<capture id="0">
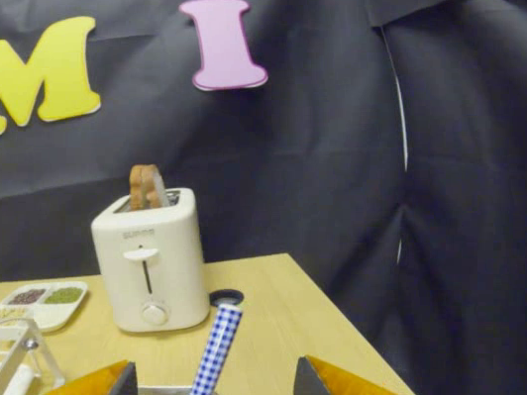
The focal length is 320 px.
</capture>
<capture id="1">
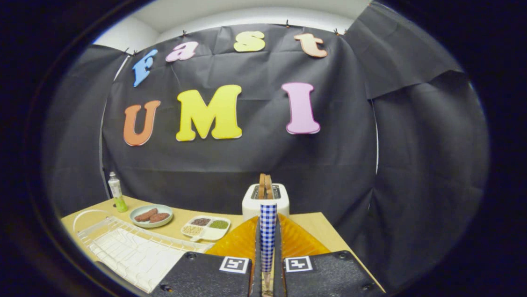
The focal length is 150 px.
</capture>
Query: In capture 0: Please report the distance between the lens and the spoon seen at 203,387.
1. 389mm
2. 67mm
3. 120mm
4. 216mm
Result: 3
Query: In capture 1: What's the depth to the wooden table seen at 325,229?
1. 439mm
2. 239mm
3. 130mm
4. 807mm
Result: 1
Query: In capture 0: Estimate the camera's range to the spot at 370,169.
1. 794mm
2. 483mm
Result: 1
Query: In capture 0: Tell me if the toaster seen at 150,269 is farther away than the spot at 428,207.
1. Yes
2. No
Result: 2
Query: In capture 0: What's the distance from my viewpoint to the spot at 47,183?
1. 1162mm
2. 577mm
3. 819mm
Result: 2
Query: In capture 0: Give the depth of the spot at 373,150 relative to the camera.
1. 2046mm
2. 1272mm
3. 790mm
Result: 3
